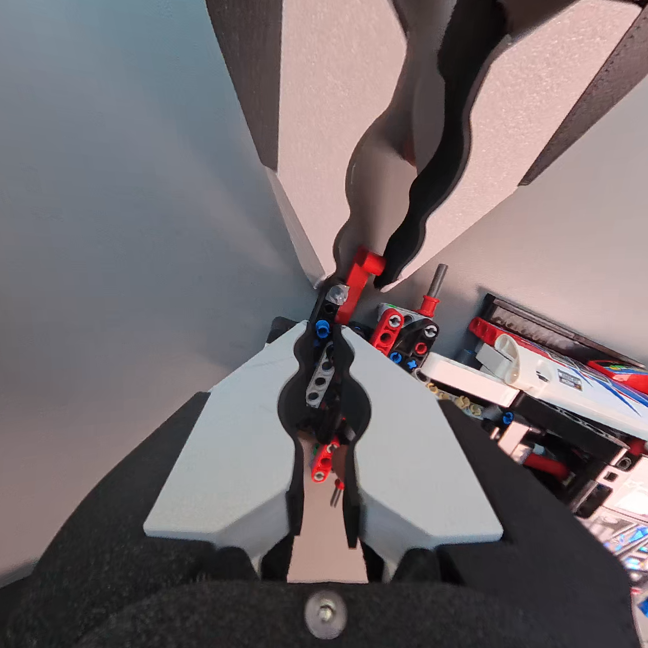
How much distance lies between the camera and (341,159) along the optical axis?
3.75 inches

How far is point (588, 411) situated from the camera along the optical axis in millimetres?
141

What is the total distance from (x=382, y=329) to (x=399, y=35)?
96mm

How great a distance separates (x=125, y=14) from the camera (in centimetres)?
13.2

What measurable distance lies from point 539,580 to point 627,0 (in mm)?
105

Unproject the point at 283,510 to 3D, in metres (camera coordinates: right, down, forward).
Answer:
(-0.008, 0.036, 0.066)

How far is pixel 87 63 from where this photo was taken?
0.442 feet

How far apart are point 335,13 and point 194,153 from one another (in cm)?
9.0

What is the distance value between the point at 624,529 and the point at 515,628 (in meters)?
0.135

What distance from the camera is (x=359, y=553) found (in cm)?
22.2

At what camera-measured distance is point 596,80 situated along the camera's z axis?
0.084 metres

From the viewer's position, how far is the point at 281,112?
0.086 metres

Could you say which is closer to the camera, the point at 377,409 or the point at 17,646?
the point at 17,646

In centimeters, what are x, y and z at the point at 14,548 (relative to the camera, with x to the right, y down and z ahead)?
(-17.7, 13.0, 19.8)

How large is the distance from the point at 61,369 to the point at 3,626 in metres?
0.164

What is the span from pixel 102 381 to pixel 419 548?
0.545 ft

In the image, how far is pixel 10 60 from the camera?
0.133m

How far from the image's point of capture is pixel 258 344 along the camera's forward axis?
6.76 inches

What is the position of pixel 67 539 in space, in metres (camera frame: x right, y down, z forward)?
(-0.044, 0.037, 0.059)
